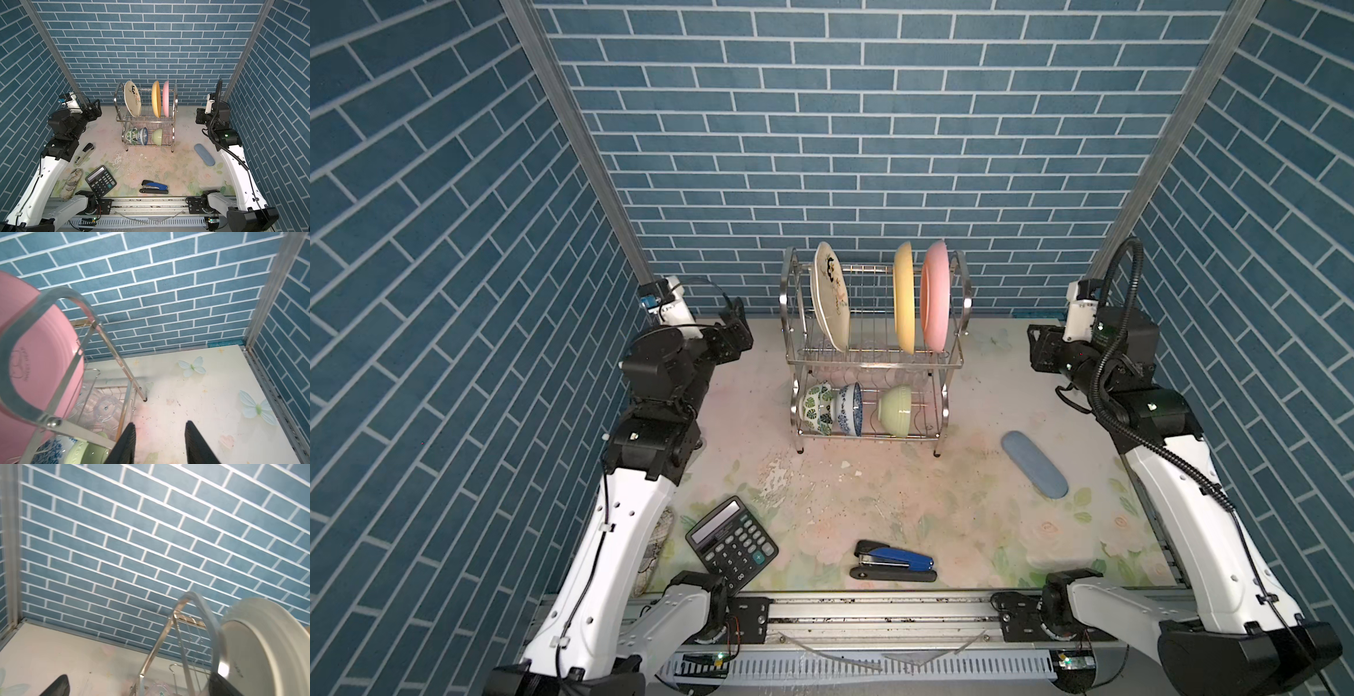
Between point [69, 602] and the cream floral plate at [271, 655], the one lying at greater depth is point [69, 602].
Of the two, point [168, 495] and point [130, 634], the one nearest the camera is point [168, 495].
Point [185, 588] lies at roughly 22 inches from the camera.
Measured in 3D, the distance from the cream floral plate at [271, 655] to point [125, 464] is 18 inches.
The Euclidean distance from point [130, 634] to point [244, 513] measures 22 inches.
